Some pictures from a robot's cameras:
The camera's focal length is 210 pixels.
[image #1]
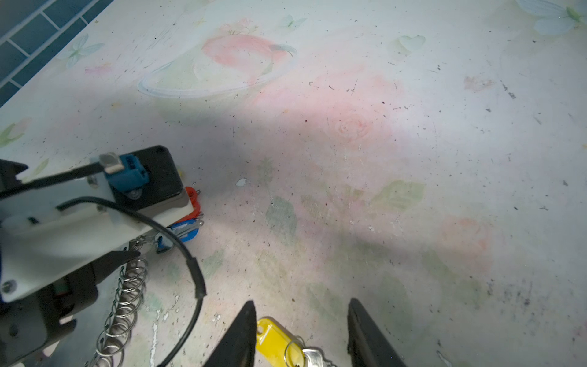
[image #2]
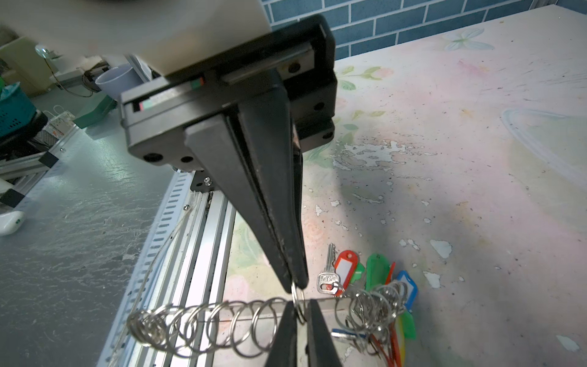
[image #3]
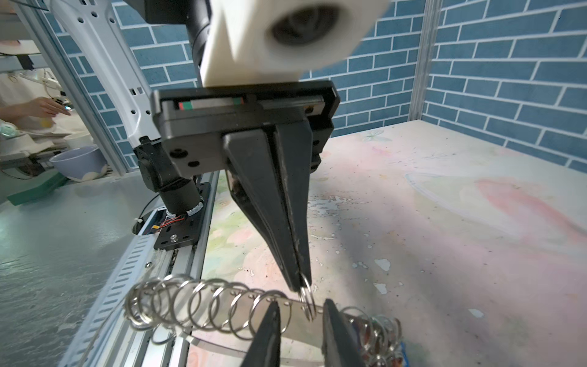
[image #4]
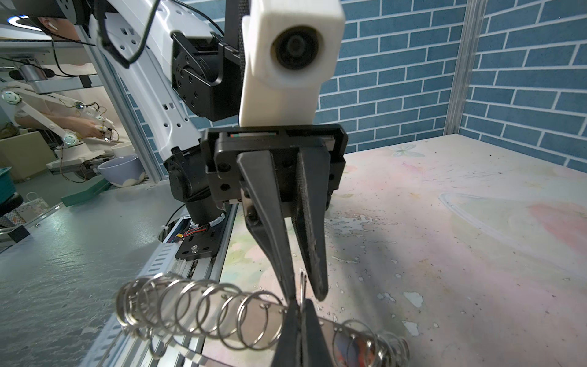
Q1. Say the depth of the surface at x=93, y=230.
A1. 0.472 m

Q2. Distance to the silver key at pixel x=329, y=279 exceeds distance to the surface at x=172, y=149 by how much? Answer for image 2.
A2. 0.146 m

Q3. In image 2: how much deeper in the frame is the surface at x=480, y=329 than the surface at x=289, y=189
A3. 0.104 m

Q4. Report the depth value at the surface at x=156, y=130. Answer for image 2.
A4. 0.073 m

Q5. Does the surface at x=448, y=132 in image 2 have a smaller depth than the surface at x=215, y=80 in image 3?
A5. No

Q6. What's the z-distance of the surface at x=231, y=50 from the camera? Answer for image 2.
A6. 0.080 m

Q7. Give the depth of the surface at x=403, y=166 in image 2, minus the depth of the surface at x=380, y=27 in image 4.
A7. -0.294 m

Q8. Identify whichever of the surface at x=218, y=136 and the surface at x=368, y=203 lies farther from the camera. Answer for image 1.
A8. The surface at x=218, y=136

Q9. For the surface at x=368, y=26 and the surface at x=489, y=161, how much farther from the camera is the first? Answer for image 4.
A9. 0.079 m

